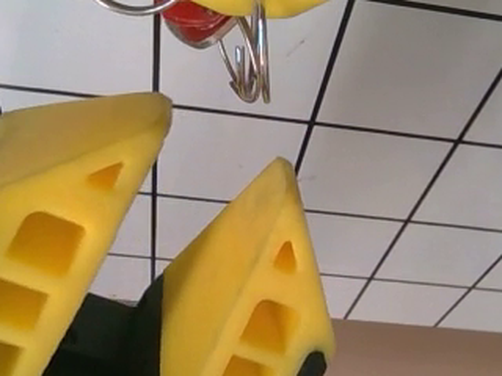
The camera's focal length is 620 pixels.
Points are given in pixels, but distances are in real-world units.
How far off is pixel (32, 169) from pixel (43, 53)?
about 283 mm
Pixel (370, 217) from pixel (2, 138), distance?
about 404 mm
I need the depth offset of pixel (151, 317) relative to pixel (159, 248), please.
about -376 mm
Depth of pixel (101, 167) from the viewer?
about 105 mm
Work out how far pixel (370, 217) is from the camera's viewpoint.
about 491 mm
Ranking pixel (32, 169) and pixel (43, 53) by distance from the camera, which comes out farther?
pixel (43, 53)
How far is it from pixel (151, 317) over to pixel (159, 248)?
about 381 mm
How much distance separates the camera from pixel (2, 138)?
about 114 mm
